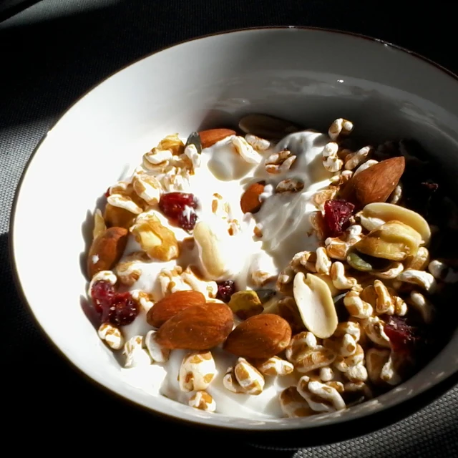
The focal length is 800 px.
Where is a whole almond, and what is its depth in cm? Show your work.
Location: (197, 328)
Edges: (156, 340), (233, 317)
Apparent span = √((233 − 156)² + (340 − 317)²) = 80 px
Actual span ≈ 2.3 cm
Depth = focal length × actual span ÷ apparent span = 800 × 2.3 ÷ 80 = 23.0 cm
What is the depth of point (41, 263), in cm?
23.4
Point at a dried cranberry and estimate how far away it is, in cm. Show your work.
Location: (113, 304)
Edges: (91, 288), (133, 320)
Apparent span = √((133 − 91)² + (320 − 288)²) = 53 px
Actual span ≈ 1.6 cm
Depth = focal length × actual span ÷ apparent span = 800 × 1.6 ÷ 53 = 24.2 cm
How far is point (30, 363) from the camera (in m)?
0.25
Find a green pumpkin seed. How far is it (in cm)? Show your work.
Location: (367, 262)
Edges: (346, 258), (389, 266)
Apparent span = √((389 − 346)² + (266 − 258)²) = 44 px
Actual span ≈ 1.3 cm
Depth = focal length × actual span ÷ apparent span = 800 × 1.3 ÷ 44 = 23.6 cm
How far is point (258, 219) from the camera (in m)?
0.26
